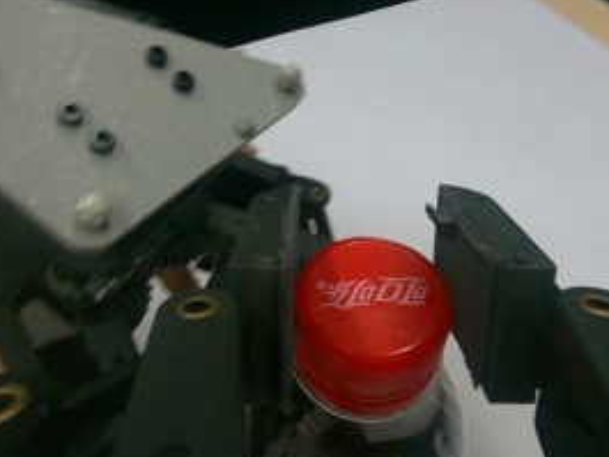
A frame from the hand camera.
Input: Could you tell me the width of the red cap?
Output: Around 0.028 metres.
